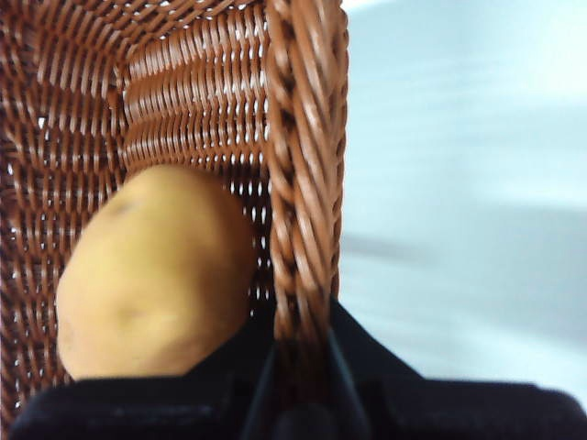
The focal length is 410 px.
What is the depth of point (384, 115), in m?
0.296
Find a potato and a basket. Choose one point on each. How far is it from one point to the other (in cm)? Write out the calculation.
Potato: pixel (152, 270), depth: about 13.0 cm
Basket: pixel (302, 165), depth: about 9.6 cm
Gap across the image: about 5.5 cm
Depth gap = 13.0 - 9.6 = 3.4 cm
Distance = sqrt(gap across the image^2 + depth gap^2) = sqrt(5.5^2 + 3.4^2) = 6.5 cm
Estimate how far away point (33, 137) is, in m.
0.207
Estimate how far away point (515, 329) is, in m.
0.226
